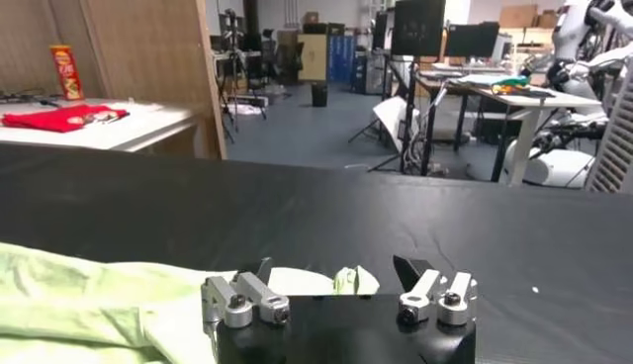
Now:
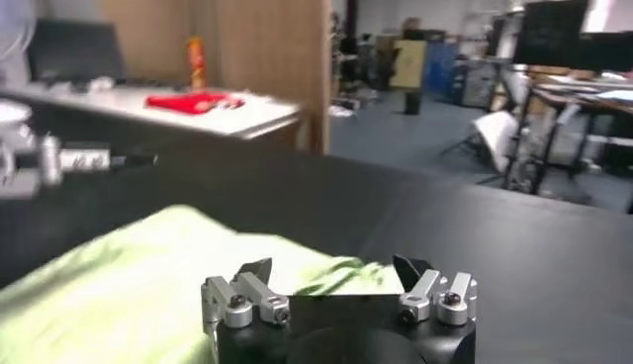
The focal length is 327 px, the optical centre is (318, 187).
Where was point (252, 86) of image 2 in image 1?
[138, 94]
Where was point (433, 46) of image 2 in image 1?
[334, 40]
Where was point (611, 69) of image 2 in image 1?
[475, 55]
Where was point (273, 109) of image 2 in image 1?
[160, 117]
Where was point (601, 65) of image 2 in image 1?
[467, 52]
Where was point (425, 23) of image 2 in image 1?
[324, 17]
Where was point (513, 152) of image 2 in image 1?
[404, 134]
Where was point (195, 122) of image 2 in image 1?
[66, 139]
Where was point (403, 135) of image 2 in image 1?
[312, 127]
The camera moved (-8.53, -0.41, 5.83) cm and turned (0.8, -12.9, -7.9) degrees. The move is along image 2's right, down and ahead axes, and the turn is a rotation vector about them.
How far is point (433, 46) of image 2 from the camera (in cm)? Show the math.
Same point in image 1: (334, 40)
Lens distortion: small
With the camera's turn undone = (334, 40) rotated by (-0.8, 12.9, 7.9) degrees = (430, 48)
Parallax in x = 430 - 433 = -3 px, too small to triangulate
Depth by eye: about 675.6 cm
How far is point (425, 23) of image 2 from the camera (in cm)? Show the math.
Same point in image 1: (324, 17)
Lens distortion: small
With the camera's turn undone = (324, 17) rotated by (-0.8, 12.9, 7.9) degrees = (423, 24)
Parallax in x = 423 - 425 = -2 px, too small to triangulate
Depth by eye: about 671.6 cm
